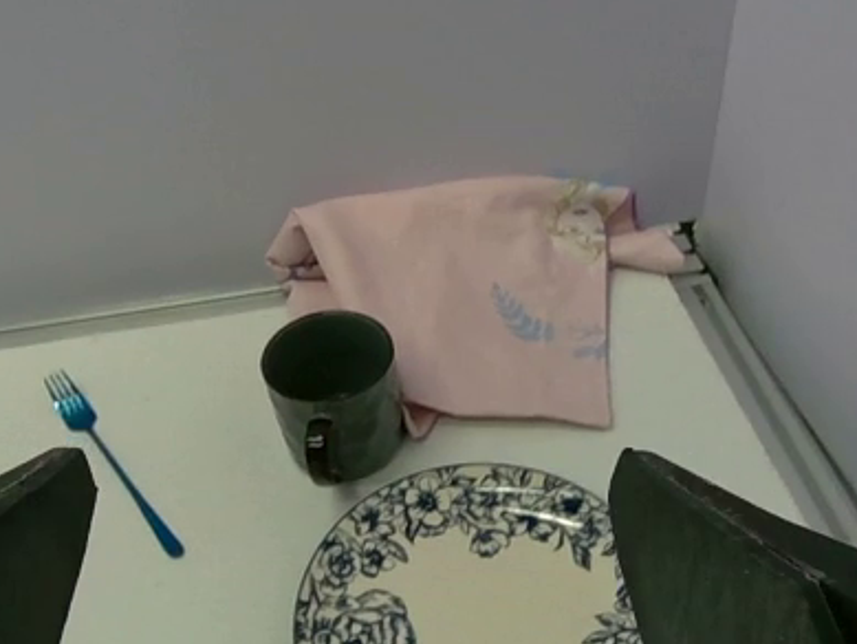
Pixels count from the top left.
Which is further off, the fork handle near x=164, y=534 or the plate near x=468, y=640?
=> fork handle
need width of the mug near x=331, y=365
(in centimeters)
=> 8.2
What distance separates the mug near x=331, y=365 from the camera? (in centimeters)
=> 61.6
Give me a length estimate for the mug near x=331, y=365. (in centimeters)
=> 11.7
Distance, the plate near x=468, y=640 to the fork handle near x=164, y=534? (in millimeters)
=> 218
